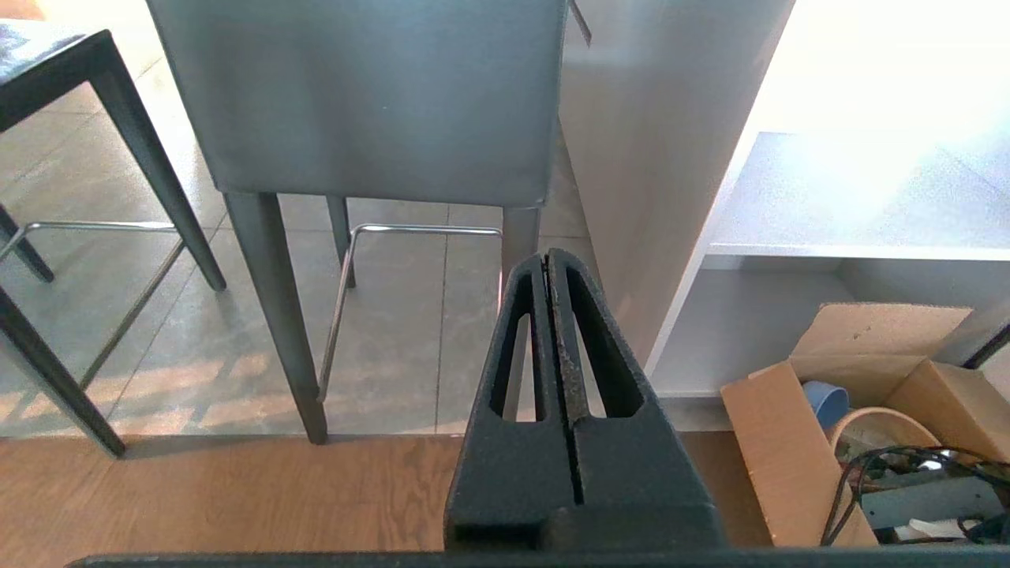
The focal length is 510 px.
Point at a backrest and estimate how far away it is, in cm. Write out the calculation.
Position in the image: (359, 97)
Opposite edges: (184, 103), (557, 103)
Apparent size = 557 - 184 = 373 px
Physical size ≈ 36.9 cm
Distance = focal length · physical size / apparent size = 510 · 36.9 / 373 = 50.5 cm
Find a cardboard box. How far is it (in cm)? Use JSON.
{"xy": [868, 345], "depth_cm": 82.0}
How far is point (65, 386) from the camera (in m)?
0.746
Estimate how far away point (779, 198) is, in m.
0.745
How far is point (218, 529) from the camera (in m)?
0.803
